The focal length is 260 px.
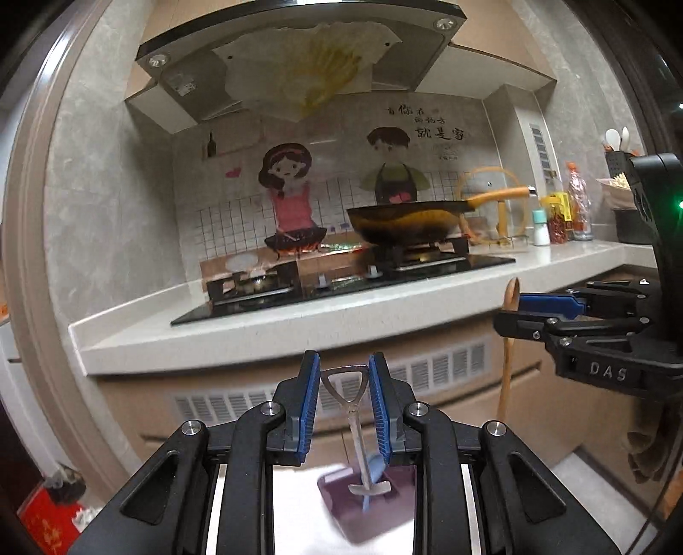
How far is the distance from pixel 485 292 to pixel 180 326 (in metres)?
0.503

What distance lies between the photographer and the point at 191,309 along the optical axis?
56.4 centimetres

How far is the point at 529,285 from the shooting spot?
371 mm

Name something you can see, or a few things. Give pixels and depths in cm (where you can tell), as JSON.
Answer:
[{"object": "purple utensil box", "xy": [354, 508], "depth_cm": 26.1}, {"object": "blue spoon", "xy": [375, 467], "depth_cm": 31.3}, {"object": "kitchen counter", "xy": [299, 316], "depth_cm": 34.2}, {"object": "wok", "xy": [405, 222], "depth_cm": 55.1}, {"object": "thin metal utensil", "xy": [356, 431]}]

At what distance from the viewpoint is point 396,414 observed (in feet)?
0.255

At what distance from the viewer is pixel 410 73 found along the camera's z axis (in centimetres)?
71.1

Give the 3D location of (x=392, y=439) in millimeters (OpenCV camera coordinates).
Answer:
(15, 46, 69)

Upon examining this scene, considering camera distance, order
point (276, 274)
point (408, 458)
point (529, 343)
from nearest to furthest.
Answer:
point (408, 458), point (529, 343), point (276, 274)

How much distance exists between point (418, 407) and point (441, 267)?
493mm

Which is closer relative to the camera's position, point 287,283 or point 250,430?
point 250,430

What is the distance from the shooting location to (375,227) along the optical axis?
1.933 ft

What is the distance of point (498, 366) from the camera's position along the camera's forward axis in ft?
1.371

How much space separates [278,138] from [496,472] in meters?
1.017

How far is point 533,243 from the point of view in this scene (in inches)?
27.66

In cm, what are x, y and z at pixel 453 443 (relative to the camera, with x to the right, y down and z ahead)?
(3.1, 4.4, 6.1)

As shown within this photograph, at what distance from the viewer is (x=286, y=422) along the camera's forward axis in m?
0.075

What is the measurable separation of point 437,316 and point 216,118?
1.030m

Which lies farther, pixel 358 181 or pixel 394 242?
pixel 358 181
